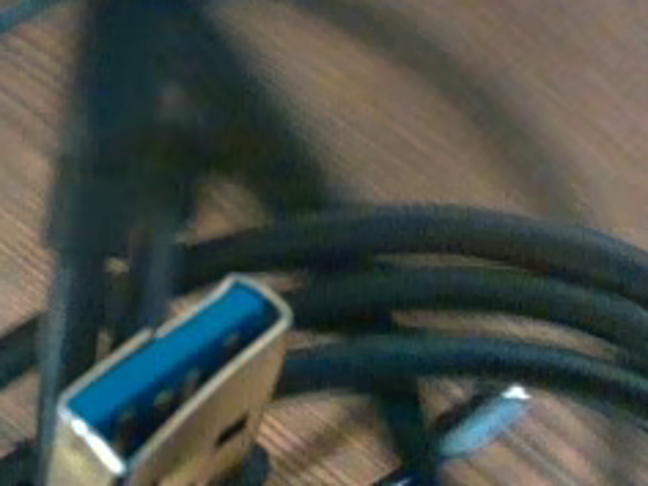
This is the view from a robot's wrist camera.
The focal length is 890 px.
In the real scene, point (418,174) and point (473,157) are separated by 15 mm, point to point.
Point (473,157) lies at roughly 270 mm from the camera.
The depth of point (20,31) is 276 mm.
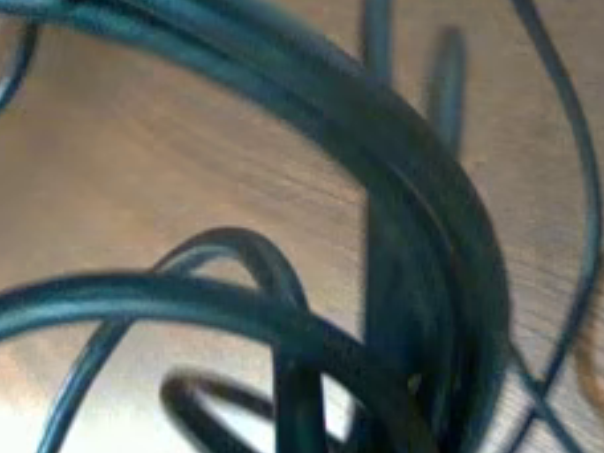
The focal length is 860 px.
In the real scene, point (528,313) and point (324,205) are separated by 141 mm, point to point.
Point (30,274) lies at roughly 709 mm from the camera.
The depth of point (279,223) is 467 mm.
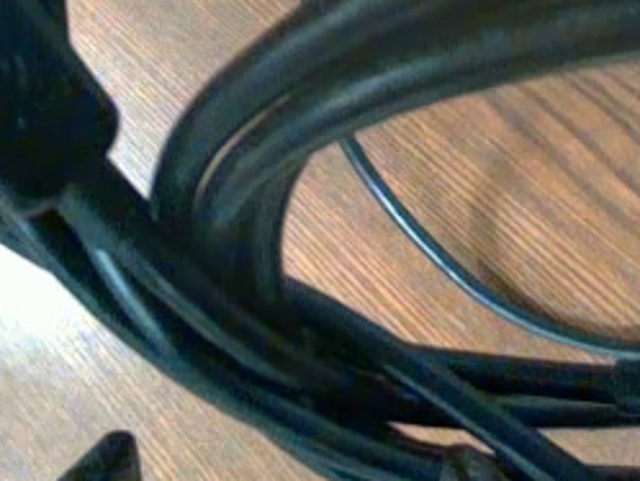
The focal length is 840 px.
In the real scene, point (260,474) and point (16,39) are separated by 237 mm, point to point.
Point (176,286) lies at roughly 94 mm from the camera.
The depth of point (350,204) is 290 mm.
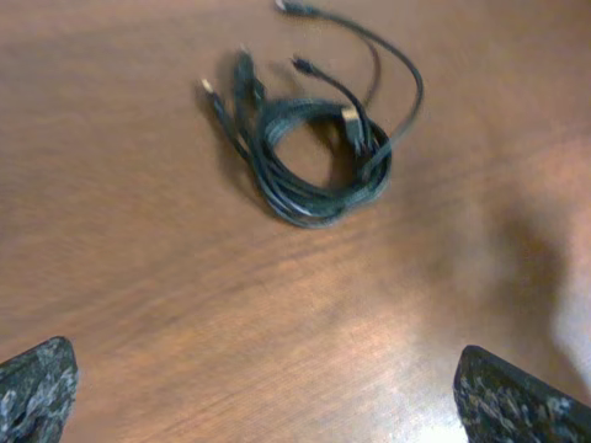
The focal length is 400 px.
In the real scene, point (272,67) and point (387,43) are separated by 136 mm, point to point.
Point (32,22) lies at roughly 339 mm from the camera.
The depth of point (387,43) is 435 mm.
